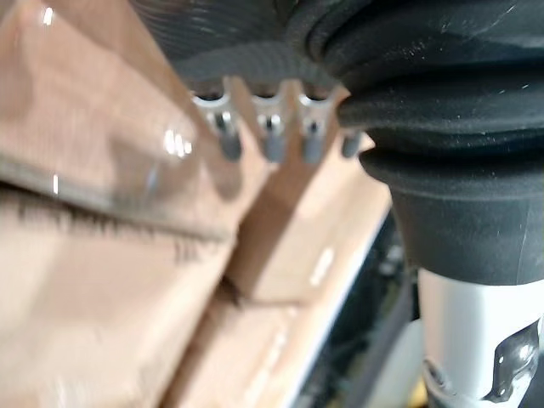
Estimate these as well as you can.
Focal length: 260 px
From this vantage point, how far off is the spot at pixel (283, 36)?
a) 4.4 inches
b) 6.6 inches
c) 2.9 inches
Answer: c)
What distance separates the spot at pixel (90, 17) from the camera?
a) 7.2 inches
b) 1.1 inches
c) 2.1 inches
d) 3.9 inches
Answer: d)
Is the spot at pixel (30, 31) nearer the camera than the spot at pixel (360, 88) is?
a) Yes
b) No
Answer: b)
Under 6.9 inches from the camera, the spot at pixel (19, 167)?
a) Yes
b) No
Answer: a)
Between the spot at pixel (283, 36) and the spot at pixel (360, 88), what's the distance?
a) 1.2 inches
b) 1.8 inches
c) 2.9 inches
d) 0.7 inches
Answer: a)
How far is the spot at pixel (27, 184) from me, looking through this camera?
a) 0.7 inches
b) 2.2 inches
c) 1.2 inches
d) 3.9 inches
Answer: d)
